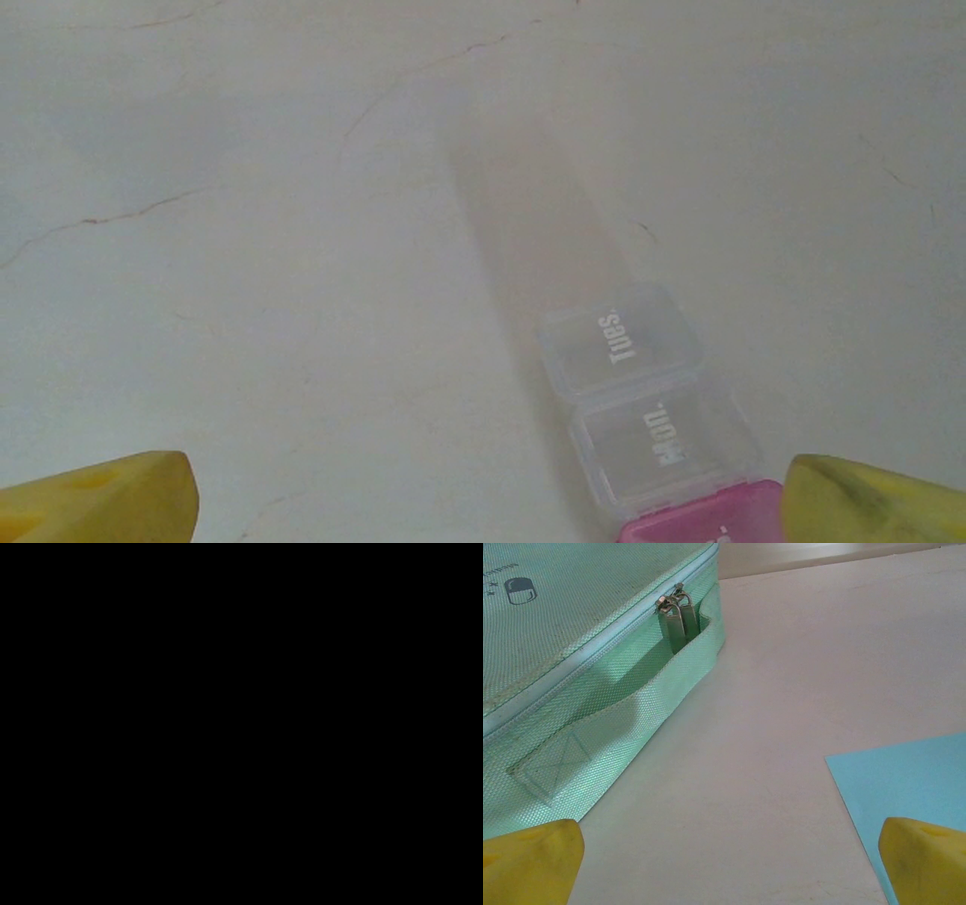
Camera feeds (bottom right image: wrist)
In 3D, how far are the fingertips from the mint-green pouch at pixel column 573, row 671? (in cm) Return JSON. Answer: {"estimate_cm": 10.0}
